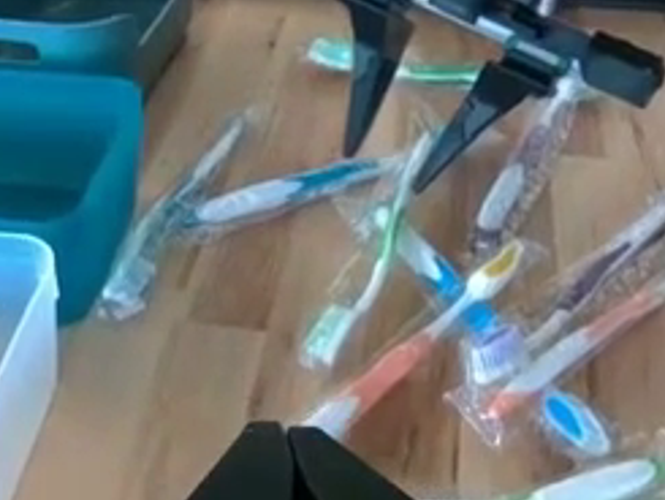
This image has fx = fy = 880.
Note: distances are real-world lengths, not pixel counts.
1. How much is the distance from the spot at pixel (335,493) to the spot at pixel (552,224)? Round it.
42 centimeters.
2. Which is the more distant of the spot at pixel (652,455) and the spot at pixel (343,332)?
The spot at pixel (343,332).
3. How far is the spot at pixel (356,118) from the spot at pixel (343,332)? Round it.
11 centimeters.
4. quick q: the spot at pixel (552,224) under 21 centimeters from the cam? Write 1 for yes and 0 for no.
0
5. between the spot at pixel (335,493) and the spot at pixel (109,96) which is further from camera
The spot at pixel (109,96).
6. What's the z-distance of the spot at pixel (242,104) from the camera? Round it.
58 centimeters.
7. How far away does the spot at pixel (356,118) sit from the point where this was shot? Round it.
45 centimeters.
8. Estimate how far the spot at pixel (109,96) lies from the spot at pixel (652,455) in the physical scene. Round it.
31 centimeters.
